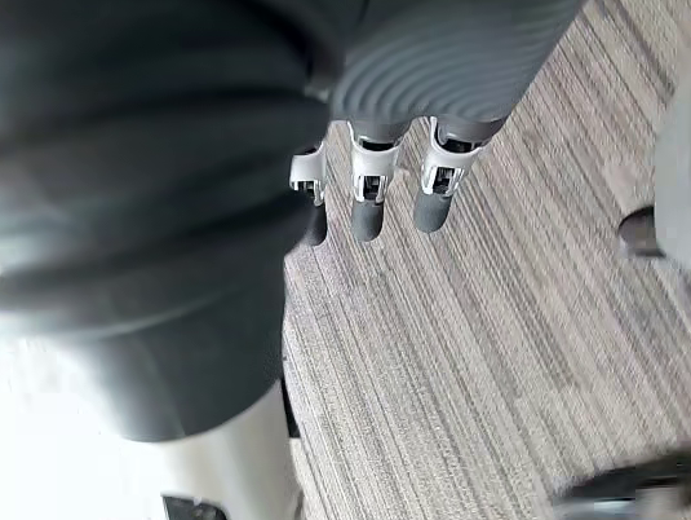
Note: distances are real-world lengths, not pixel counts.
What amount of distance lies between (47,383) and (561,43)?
1.63 m

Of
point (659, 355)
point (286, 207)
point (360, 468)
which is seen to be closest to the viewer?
point (286, 207)

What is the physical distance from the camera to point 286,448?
0.08 m

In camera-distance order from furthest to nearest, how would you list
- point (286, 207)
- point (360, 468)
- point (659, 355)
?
point (360, 468), point (659, 355), point (286, 207)

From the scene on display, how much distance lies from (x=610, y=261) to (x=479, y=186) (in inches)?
7.65

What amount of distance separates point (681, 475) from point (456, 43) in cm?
64.6

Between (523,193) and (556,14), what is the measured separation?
52.6 centimetres

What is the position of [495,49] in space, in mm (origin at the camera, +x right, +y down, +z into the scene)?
(30, -42, 80)

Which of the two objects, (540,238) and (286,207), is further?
(540,238)

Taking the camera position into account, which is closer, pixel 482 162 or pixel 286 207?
pixel 286 207

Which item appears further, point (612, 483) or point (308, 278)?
point (308, 278)

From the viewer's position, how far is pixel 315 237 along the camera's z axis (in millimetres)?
165

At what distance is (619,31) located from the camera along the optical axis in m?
0.51

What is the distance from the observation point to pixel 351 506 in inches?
27.62

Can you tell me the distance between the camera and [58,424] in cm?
123.1

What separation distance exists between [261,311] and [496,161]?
57.8cm

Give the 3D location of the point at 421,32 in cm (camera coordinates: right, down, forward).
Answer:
(1.3, -4.0, 7.0)

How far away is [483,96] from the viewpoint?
0.10m

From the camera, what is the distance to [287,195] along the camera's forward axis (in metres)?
0.07

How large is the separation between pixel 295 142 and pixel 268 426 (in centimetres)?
5.0

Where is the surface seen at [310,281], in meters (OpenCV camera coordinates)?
(-0.066, 0.041, 0.733)

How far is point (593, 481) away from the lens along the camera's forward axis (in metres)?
0.53

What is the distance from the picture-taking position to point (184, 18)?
1.66 inches
